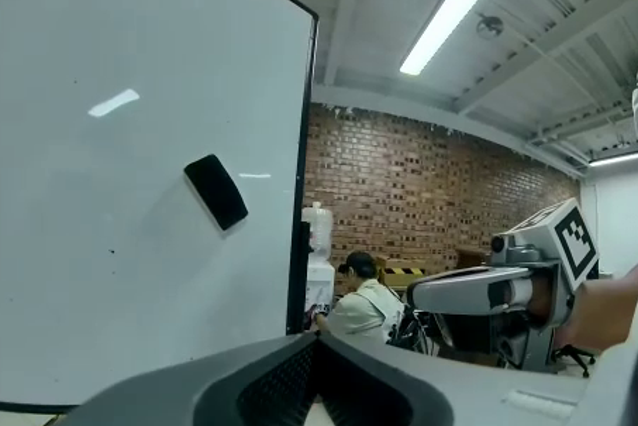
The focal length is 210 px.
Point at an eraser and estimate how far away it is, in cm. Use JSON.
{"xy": [216, 192], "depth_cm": 30.2}
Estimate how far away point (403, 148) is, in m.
2.437
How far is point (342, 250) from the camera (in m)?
2.343
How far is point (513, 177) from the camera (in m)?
2.590
